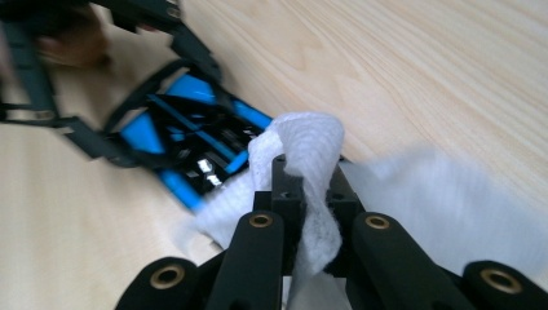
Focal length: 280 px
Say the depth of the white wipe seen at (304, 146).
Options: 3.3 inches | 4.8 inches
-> 3.3 inches
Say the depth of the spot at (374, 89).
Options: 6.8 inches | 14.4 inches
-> 6.8 inches
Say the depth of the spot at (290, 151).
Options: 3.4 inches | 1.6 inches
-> 3.4 inches
